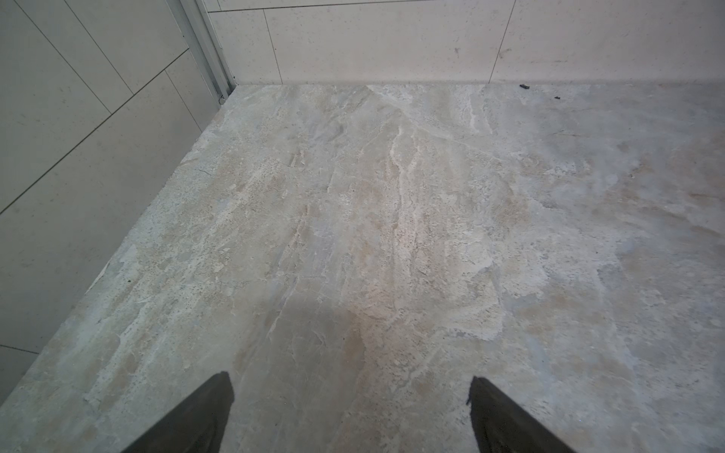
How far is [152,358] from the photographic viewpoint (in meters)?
0.171

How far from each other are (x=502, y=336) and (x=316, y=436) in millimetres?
125

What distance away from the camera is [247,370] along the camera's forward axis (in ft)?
0.531

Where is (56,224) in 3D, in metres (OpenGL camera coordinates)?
(-0.268, 0.008, -0.226)

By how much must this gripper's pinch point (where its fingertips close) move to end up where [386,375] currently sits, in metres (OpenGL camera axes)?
(0.020, -0.030, -0.060)

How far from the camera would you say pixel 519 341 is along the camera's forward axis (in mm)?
158

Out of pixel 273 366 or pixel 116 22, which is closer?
pixel 273 366

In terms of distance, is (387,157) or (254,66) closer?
(387,157)

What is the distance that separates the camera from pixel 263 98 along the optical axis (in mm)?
352

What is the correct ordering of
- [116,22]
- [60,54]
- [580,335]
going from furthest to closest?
[116,22]
[60,54]
[580,335]

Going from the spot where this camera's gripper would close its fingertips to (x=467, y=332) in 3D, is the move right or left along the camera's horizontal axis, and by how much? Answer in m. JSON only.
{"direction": "right", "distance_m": 0.073}

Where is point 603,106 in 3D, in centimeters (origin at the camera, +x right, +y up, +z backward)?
(27.0, 12.9, -27.5)

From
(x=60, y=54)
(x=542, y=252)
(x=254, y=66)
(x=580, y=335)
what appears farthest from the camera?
(x=254, y=66)

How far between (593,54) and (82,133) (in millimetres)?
562

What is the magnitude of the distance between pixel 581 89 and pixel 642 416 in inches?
12.47

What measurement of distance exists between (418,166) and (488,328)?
148mm

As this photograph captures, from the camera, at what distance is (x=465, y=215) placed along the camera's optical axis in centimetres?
21.2

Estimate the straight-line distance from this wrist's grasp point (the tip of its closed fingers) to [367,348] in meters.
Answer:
0.072

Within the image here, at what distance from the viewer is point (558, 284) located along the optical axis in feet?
0.574

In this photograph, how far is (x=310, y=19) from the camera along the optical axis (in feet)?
1.068

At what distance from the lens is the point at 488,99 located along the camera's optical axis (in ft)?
0.986

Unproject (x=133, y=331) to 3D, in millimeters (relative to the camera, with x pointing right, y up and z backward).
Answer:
(-160, -66, -182)

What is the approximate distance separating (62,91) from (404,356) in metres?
0.357

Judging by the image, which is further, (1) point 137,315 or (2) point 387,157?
(2) point 387,157

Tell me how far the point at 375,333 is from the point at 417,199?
0.376ft

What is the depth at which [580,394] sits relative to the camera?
0.141m

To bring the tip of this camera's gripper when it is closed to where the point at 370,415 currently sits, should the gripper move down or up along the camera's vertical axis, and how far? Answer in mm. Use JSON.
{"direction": "down", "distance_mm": 46}
